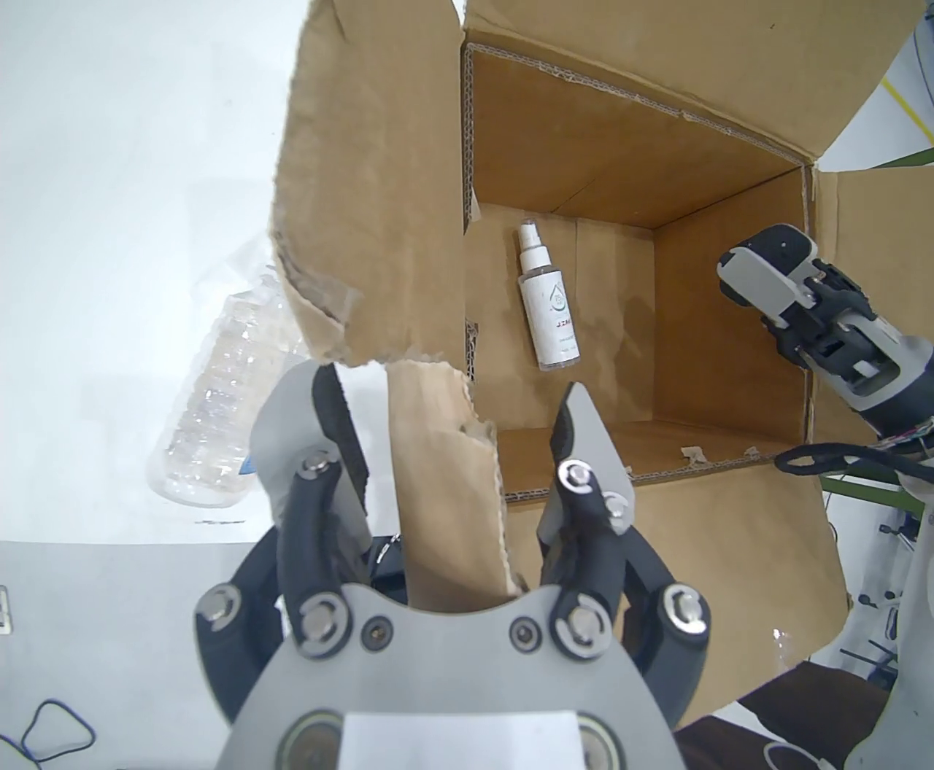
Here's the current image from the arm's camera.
the way the cardboard box at (653, 135) has to move sideways to be horizontally centred in the shot: left.
The way the cardboard box at (653, 135) must go, vertically in the frame, to land at the smaller white spray bottle is down.
